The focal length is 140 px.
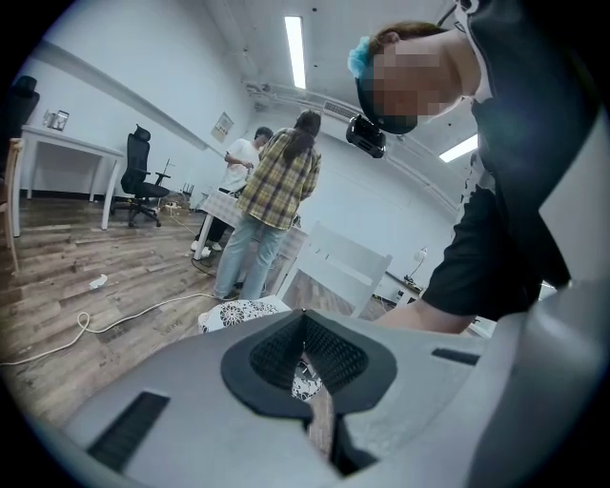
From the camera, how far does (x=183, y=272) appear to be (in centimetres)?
101.6

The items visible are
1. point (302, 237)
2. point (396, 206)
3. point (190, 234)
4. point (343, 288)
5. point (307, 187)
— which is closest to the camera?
point (343, 288)

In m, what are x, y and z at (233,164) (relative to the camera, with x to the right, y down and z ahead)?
(-0.819, -0.888, 1.487)

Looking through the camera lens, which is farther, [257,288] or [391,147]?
[391,147]

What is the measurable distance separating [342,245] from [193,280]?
1.19m

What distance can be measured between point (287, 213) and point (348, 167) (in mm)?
2623

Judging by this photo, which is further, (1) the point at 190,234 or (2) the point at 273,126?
(2) the point at 273,126

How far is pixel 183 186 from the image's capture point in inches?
89.97

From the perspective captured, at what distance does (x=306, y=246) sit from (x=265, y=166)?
1.989ft

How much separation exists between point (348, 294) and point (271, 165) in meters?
0.86

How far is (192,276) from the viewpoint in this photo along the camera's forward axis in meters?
1.04

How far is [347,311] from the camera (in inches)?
70.11

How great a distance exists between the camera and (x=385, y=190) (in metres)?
2.83

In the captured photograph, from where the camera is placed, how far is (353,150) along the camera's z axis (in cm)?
280.1

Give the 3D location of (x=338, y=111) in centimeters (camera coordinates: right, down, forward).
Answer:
(63.8, -224.5, 199.1)

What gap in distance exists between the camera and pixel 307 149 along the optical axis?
2.890ft

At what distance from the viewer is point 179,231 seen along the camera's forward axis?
64.01 inches
